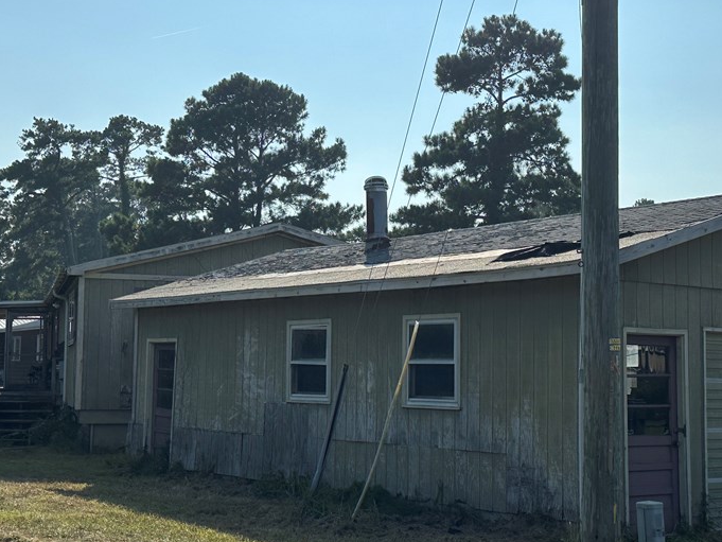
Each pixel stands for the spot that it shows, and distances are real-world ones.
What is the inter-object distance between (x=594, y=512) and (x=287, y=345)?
22.9ft

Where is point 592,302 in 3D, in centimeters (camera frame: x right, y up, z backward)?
(178, -25, -810)

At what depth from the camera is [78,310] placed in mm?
21388

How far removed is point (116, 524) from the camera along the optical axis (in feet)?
35.7

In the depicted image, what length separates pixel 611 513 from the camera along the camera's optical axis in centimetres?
799

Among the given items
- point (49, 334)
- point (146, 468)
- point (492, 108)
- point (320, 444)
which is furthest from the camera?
point (492, 108)

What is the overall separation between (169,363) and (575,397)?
358 inches

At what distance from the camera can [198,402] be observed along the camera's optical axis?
16169 mm

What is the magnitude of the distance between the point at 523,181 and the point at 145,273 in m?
18.3

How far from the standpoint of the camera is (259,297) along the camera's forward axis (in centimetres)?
1438

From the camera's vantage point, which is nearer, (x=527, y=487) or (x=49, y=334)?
(x=527, y=487)

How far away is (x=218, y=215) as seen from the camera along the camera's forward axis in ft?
144

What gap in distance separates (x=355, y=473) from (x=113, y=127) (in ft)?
173

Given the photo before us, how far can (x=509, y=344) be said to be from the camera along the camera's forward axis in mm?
11105

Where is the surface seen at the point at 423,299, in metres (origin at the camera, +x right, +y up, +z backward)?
(0.72, -0.33, -12.19)

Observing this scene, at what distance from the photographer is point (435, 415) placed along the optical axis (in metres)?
11.9

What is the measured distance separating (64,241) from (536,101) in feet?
116

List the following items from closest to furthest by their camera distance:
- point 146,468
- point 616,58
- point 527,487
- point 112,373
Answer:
point 616,58 < point 527,487 < point 146,468 < point 112,373

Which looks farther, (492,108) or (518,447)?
(492,108)

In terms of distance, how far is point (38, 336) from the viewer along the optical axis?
1624 inches

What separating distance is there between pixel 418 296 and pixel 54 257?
186 ft

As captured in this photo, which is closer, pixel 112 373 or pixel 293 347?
pixel 293 347

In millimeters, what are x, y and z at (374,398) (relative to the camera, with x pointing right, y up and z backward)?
(168, -1540, -12780)
